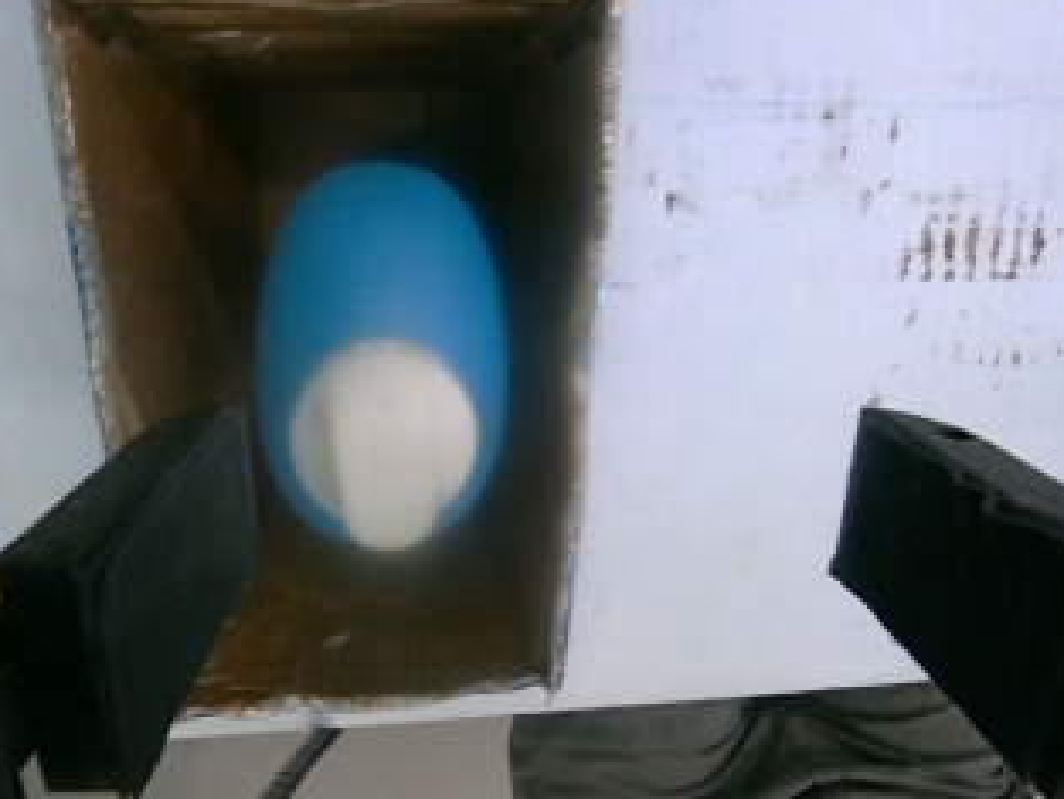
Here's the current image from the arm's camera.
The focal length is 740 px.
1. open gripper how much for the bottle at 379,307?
52mm
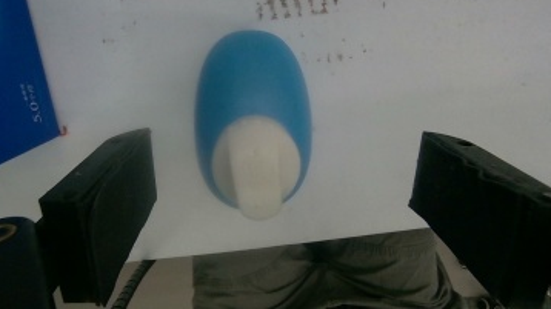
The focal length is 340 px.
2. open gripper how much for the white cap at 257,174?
31mm
